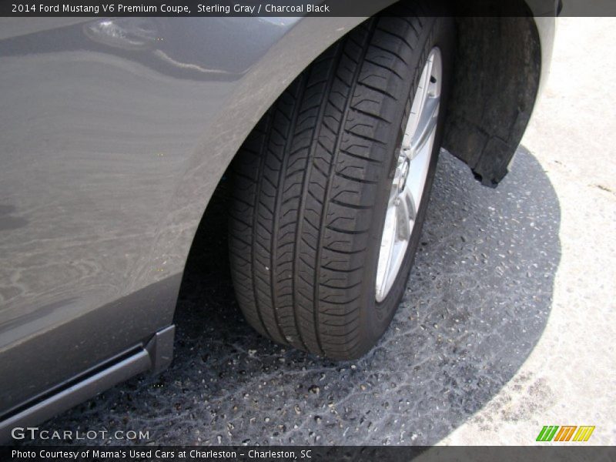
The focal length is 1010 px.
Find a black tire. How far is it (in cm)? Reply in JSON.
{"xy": [331, 189], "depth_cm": 168.6}
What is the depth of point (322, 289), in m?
1.77
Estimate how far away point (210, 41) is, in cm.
141.6
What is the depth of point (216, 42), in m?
1.42
